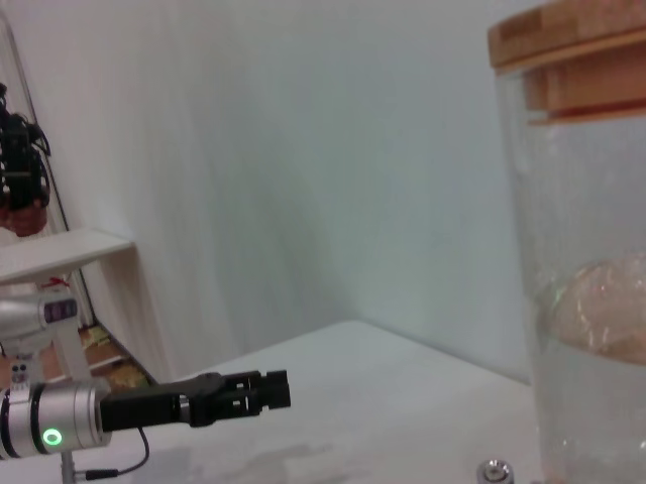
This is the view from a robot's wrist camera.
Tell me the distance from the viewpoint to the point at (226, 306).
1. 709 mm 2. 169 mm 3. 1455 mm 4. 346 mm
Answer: 3
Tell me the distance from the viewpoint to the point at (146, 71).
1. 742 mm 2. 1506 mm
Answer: 2
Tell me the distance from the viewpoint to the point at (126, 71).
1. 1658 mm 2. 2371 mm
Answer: 1
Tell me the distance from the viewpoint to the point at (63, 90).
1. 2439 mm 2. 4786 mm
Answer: 1
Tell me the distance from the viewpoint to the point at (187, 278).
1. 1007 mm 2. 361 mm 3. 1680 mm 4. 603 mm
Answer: 3
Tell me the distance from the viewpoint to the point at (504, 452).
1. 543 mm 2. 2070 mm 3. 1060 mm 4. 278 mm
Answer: 1
